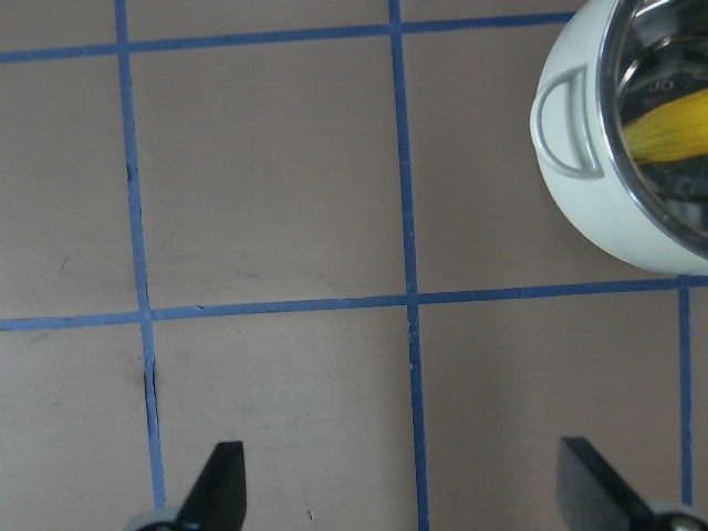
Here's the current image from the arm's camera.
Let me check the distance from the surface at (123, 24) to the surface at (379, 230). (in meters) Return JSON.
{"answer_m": 0.290}
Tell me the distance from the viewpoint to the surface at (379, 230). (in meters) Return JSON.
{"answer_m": 0.455}
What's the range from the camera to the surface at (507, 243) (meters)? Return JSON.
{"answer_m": 0.453}
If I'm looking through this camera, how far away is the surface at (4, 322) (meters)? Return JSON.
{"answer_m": 0.467}
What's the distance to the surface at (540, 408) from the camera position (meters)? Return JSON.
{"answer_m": 0.460}
